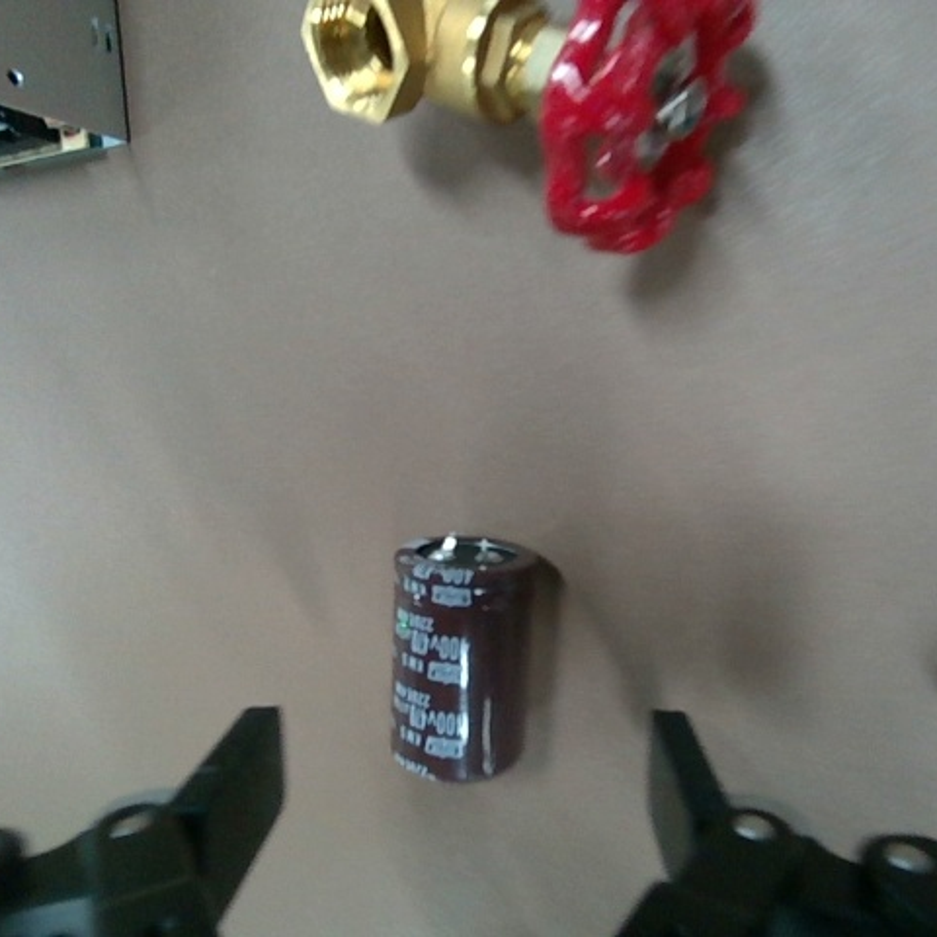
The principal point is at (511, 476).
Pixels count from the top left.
> Quick one: the red handwheel relative to the gripper fingertips, in mm, axes x forward, y right, z down?
[-56, 27, -115]
> so where's the dark brown capacitor relative to the camera? x, y, z please, in mm, axes x forward, y right, z down.
[152, -10, 36]
